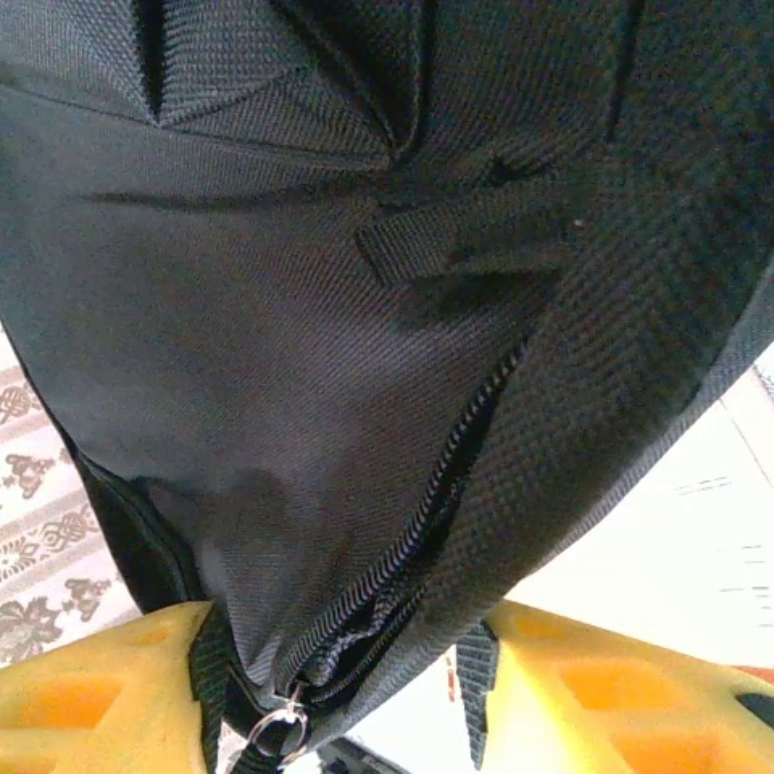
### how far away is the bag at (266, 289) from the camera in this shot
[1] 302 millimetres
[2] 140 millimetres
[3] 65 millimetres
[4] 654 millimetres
[2]

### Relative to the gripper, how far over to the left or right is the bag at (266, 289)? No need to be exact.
15 millimetres left

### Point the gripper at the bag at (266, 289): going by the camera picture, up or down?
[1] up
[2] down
[1]

